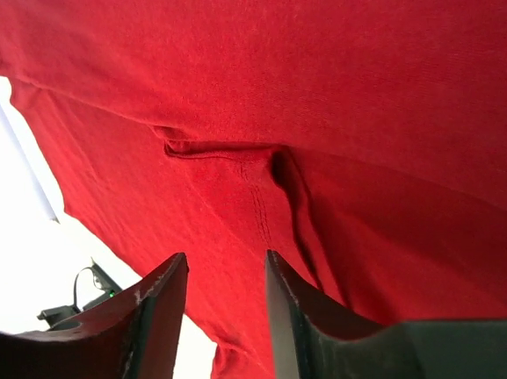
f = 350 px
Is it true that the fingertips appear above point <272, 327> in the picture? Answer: Yep.
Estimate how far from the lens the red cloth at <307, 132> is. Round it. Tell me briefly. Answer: It's roughly 6 inches from the lens.
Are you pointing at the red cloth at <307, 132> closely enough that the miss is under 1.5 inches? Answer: Nope
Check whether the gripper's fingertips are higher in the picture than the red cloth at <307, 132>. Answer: Nope.
